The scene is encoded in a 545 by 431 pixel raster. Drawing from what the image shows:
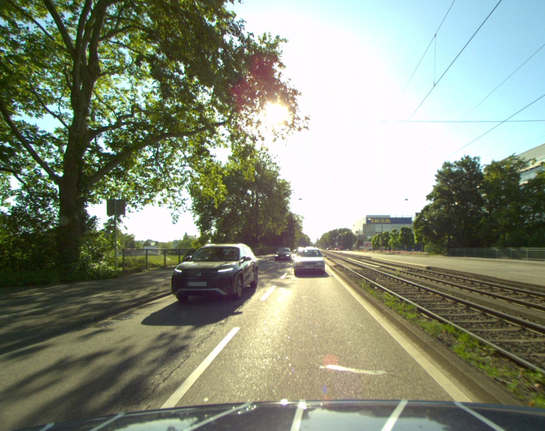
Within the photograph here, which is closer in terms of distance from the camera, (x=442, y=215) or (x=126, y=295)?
(x=126, y=295)

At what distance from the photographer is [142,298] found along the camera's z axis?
9.51 m

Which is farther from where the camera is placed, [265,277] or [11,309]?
[265,277]

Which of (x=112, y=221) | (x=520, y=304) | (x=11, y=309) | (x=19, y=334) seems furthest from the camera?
(x=112, y=221)

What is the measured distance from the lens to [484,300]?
8642 millimetres

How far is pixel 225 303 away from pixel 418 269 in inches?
652

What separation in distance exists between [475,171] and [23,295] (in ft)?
171

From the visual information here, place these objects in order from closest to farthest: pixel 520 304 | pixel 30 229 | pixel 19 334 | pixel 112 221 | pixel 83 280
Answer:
1. pixel 19 334
2. pixel 520 304
3. pixel 83 280
4. pixel 30 229
5. pixel 112 221

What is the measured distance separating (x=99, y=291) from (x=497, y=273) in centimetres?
2084

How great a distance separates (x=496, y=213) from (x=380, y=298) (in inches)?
1653

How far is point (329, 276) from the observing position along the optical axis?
54.1 ft

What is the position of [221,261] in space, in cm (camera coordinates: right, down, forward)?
(-173, 166, 1074)

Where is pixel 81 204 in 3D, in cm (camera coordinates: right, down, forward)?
(-737, -32, 1283)

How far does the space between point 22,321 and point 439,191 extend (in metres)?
50.4

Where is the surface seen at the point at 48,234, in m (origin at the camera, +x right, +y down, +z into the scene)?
(-10.25, 0.97, 15.16)

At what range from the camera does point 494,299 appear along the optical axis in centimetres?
934

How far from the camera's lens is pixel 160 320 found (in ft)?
23.1

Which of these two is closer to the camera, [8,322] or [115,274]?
[8,322]

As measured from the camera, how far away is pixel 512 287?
10671 mm

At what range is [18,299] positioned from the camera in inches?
365

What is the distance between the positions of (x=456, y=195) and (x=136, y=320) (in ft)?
164

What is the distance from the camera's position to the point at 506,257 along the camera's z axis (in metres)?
31.8

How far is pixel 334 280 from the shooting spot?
48.2 feet
